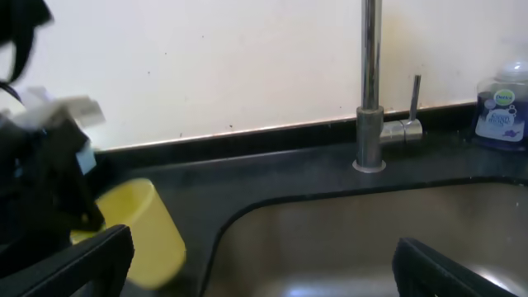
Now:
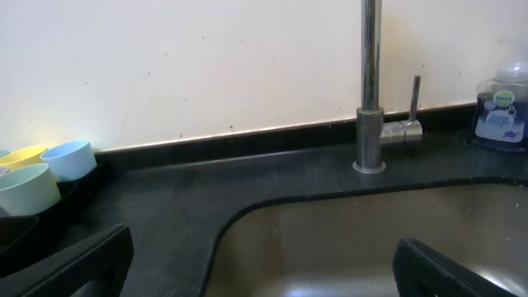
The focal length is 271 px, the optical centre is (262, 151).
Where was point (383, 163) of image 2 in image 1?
[383, 163]
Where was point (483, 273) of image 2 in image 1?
[483, 273]
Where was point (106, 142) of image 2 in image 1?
[106, 141]
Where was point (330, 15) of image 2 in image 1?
[330, 14]
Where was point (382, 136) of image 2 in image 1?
[382, 135]
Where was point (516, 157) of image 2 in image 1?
[516, 156]
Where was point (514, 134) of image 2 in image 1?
[514, 134]
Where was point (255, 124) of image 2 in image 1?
[255, 124]
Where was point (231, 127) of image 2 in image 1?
[231, 126]
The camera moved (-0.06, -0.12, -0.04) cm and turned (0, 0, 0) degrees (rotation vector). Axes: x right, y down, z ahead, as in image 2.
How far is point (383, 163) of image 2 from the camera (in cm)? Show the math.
Same point in image 1: (383, 163)
Lens distortion: small
With the camera's turn undone = (383, 163) rotated by (0, 0, 0) degrees = (383, 163)
Parallax in x = 383 - 383 = 0 px, too small to triangulate
Estimated depth ≈ 40.9 cm
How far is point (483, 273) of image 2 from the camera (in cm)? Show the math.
Same point in image 1: (483, 273)
Lens distortion: small
With the camera's turn undone = (483, 273) rotated by (0, 0, 0) degrees = (483, 273)
Parallax in x = 483 - 483 = 0 px, too small to triangulate
Estimated depth ≈ 39.1 cm
